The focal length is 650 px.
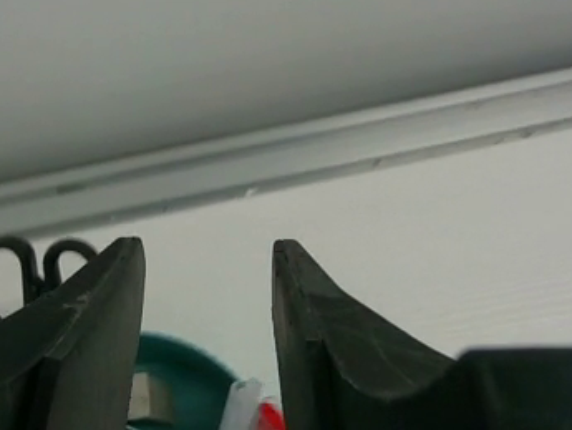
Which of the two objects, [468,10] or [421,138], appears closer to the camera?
[468,10]

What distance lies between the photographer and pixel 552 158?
17.42 inches

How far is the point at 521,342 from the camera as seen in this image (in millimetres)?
394

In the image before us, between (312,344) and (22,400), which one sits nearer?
(22,400)

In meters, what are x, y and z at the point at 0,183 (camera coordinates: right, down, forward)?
(-0.217, -0.024, 0.474)

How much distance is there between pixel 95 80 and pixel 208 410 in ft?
0.73

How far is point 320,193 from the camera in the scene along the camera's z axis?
17.15 inches

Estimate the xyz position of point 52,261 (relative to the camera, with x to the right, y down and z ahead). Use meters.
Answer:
(-0.102, 0.020, 0.276)

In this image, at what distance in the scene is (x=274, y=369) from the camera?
1.276 feet

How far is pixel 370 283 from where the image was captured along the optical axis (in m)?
0.41

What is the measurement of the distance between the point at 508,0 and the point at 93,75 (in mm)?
278

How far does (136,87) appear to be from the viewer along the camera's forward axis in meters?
0.43

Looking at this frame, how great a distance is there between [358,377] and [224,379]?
239mm

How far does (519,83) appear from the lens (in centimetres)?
49.0

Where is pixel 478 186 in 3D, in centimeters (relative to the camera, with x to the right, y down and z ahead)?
(12.5, -1.9, 43.5)

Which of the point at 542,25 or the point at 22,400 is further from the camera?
the point at 542,25

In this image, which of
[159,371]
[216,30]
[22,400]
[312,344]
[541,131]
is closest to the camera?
[22,400]

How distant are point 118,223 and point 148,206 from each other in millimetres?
25

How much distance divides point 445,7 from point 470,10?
2.1cm

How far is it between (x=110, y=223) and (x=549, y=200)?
0.29 meters

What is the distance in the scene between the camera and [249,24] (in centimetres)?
39.9

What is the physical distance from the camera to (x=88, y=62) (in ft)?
1.29

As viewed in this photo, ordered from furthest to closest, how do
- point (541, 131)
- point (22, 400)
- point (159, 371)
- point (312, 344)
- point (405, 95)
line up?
point (405, 95) > point (541, 131) > point (159, 371) > point (312, 344) > point (22, 400)
